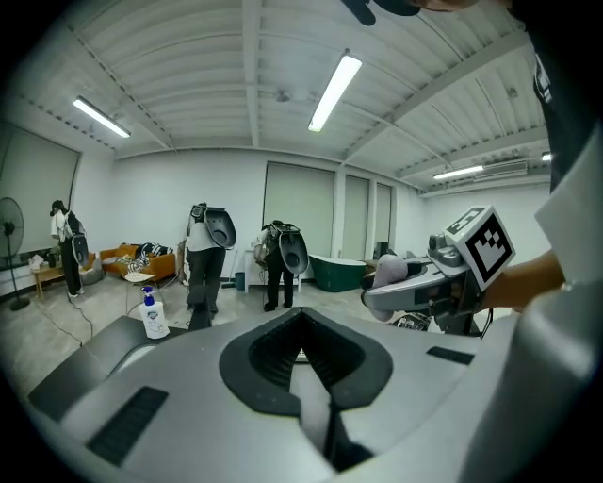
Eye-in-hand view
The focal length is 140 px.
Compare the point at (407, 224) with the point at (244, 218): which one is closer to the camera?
The point at (244, 218).

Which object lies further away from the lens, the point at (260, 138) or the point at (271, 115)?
The point at (260, 138).

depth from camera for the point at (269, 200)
2.87 m.

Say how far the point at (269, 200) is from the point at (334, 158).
1.66 m.

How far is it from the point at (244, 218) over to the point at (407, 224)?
4.40 m.

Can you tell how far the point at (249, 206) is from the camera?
2.72 m.

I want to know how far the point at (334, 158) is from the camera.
2.77 m.

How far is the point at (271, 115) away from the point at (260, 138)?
0.69 m.

